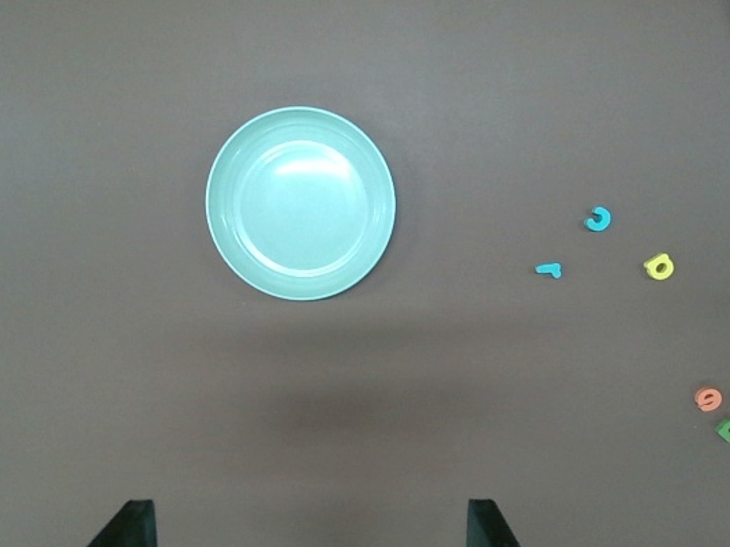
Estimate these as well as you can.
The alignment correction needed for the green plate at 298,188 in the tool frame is 1.7 inches to the left and 6.2 inches up.
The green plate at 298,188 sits 17.4 inches from the gripper's fingertips.
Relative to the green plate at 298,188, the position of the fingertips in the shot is lower.
